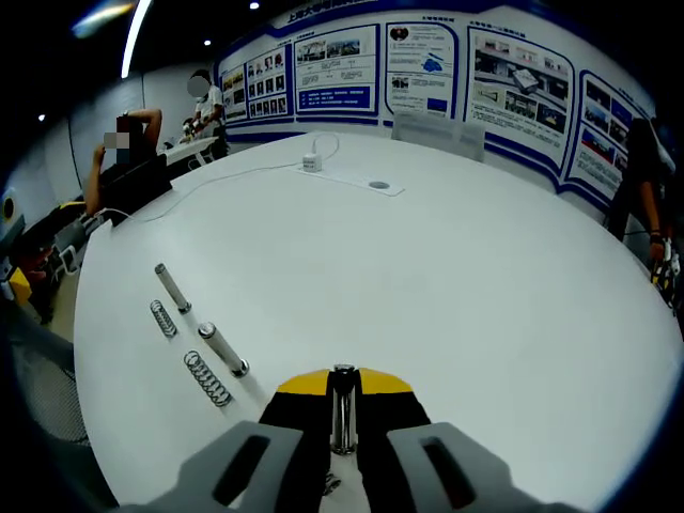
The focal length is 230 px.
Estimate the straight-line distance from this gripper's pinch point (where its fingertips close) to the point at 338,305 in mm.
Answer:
78

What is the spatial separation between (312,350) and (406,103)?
218.7 centimetres

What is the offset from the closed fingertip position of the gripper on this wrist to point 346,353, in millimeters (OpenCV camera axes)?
(-3, 5, 37)

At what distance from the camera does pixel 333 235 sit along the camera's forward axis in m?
0.28

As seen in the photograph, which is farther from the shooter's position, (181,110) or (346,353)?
(181,110)

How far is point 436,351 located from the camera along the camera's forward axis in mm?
161

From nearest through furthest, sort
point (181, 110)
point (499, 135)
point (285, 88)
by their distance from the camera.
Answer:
point (499, 135)
point (285, 88)
point (181, 110)

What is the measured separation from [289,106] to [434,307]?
3122 millimetres

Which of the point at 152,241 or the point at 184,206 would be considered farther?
the point at 184,206

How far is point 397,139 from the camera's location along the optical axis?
88.4 cm

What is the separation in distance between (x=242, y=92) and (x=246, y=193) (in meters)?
3.77

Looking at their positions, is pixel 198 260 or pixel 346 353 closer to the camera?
pixel 346 353

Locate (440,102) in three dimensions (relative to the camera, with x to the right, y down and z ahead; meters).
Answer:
(0.812, -1.394, 1.426)

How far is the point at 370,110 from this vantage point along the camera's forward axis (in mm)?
1858

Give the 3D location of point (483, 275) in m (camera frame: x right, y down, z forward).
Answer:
(0.159, 0.012, 0.226)

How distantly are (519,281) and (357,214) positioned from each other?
0.799 feet

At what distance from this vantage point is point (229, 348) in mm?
127

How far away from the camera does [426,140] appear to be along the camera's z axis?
2.734 feet

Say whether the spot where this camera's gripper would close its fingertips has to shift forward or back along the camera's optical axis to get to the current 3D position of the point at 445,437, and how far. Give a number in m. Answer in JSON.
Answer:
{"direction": "back", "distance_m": 0.079}

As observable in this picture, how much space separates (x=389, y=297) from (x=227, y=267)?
18.3 centimetres

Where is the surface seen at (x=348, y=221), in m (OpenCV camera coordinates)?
(0.004, -0.060, 0.308)

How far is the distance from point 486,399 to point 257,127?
391.9 cm

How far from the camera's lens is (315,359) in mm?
158

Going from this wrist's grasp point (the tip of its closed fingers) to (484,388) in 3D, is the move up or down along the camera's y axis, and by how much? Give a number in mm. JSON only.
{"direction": "down", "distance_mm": 34}

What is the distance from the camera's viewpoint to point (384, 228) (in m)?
0.30

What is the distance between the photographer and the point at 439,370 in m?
0.15

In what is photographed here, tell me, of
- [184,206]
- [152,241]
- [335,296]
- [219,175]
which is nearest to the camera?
[335,296]
